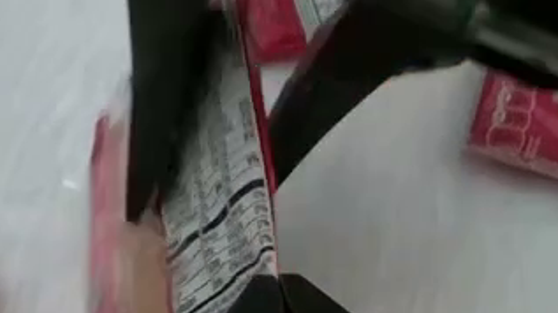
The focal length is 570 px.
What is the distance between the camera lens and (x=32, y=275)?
204mm

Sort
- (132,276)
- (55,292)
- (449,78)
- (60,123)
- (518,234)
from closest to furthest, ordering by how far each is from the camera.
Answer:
(132,276) < (55,292) < (518,234) < (60,123) < (449,78)

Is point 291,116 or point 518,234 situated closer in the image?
point 291,116

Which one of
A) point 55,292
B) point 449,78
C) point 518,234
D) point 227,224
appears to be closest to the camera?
point 227,224

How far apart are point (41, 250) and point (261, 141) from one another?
0.127 meters

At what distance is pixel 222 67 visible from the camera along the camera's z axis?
14.3cm

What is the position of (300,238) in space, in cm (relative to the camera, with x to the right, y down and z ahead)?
(0.8, 3.2, 21.9)

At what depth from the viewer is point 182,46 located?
134mm

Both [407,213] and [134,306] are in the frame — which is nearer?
[134,306]

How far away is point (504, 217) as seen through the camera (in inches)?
9.02

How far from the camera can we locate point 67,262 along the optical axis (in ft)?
0.681

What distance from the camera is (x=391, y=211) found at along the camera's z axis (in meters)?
0.228

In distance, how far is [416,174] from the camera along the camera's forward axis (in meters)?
0.239

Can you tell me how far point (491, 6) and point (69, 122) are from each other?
17.8 cm

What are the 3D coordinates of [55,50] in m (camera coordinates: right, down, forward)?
(-0.108, -0.051, 0.270)

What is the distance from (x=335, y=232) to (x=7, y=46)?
0.594 ft

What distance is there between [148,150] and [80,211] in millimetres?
95

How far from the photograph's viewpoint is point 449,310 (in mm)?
206

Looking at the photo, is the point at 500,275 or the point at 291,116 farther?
the point at 500,275

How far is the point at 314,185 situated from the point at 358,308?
0.176ft

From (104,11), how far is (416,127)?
0.532 ft

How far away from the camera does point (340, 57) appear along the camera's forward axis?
5.30 inches

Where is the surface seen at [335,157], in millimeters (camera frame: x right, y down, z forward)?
(23, 1, 242)
